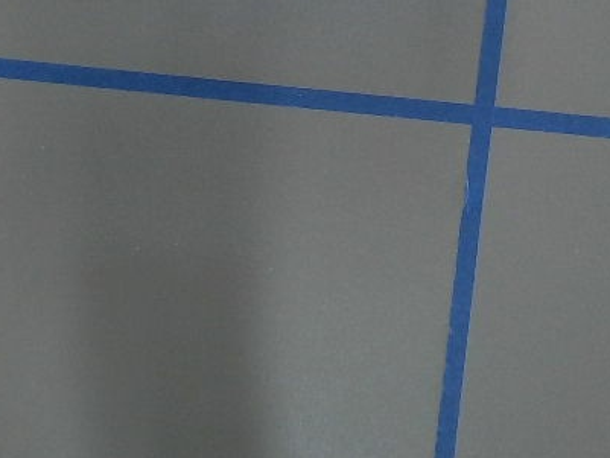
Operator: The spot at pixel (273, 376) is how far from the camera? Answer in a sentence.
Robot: Looking through the camera, the spot at pixel (273, 376) is about 37.0 cm away.
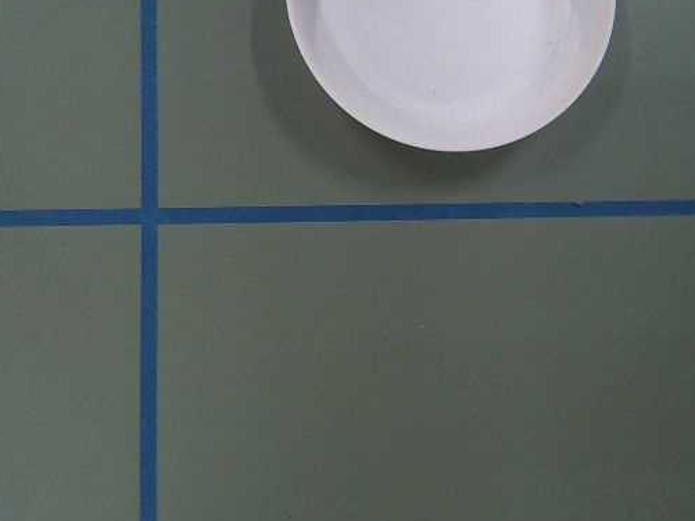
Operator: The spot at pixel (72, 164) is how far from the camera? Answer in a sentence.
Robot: Looking through the camera, the spot at pixel (72, 164) is about 38.8 cm away.
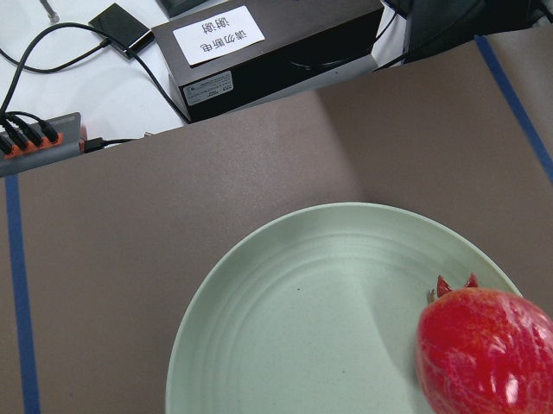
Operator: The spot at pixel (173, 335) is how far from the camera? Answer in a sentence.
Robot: Looking through the camera, the spot at pixel (173, 335) is about 26.7 cm away.
